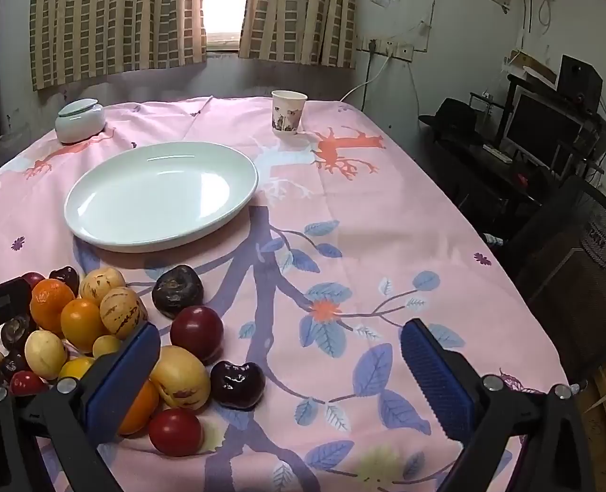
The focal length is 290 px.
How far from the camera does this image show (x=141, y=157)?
0.390 meters

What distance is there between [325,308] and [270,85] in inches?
46.31

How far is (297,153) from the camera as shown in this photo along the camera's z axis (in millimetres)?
483

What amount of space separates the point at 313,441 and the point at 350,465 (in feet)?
0.102

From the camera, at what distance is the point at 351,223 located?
336mm

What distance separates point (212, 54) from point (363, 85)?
68.4 cm

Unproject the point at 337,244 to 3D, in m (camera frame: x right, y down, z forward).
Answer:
(0.037, -0.002, 0.312)

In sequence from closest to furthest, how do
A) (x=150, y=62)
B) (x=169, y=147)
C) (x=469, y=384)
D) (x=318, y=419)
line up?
(x=469, y=384)
(x=318, y=419)
(x=169, y=147)
(x=150, y=62)

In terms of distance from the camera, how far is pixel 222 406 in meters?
0.172

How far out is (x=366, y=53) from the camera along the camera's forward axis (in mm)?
1070

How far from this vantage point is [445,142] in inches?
43.69

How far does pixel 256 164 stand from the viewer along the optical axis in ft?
1.454

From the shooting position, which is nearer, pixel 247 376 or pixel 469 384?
pixel 469 384

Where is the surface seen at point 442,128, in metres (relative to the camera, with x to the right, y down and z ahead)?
(0.619, -0.506, 1.098)

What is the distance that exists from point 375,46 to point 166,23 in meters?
0.903

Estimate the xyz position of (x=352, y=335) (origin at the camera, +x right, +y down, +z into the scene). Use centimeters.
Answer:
(4.1, 7.2, 22.5)

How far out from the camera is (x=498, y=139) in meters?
1.219

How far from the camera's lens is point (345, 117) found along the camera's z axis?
0.656m

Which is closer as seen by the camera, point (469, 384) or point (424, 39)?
point (469, 384)

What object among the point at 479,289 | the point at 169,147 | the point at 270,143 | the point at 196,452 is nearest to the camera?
the point at 196,452

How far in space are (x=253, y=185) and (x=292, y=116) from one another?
280 mm

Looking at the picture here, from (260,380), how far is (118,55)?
1300 mm

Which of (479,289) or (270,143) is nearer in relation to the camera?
(479,289)
